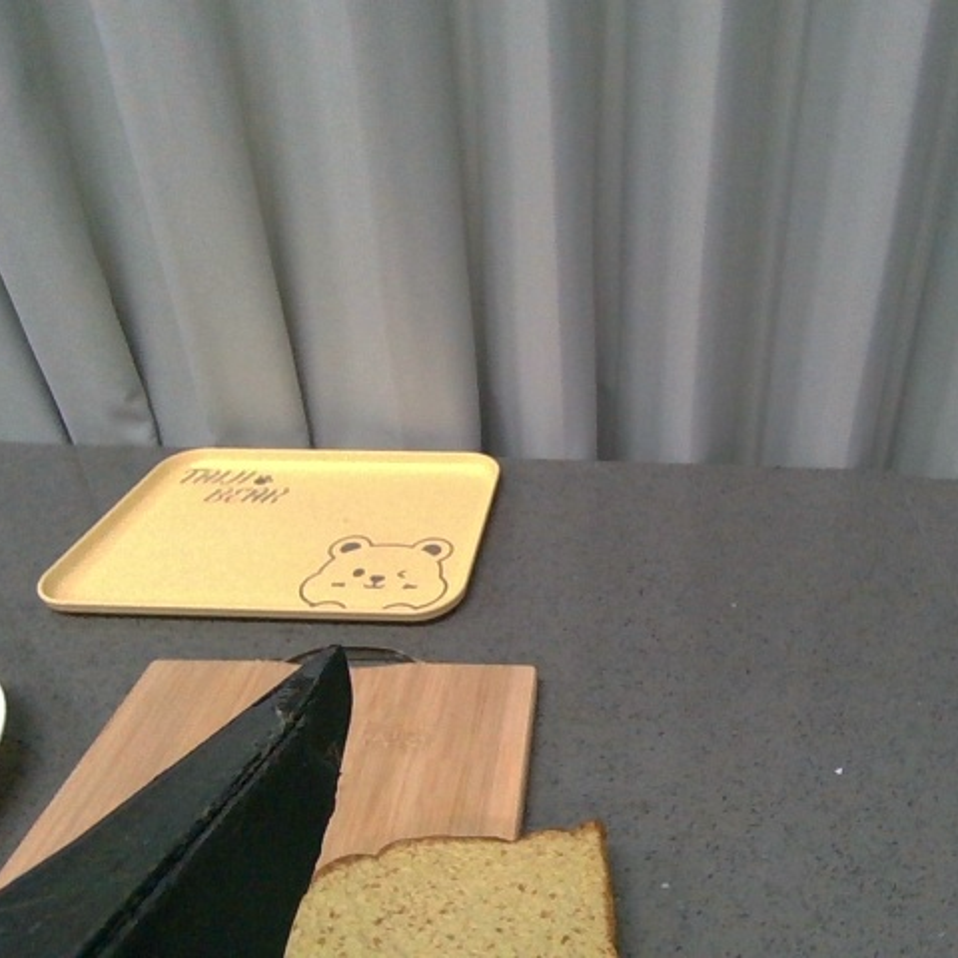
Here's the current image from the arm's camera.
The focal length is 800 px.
Projected onto the approach axis, the distance from the fingertips to the cutting board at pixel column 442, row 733 comes to 9.2 inches.
The left/right gap between the gripper fingers and the cutting board measures 3.7 inches left.
The vertical component of the cutting board's offset from the gripper axis, in the wrist image, is 10.4 inches down.
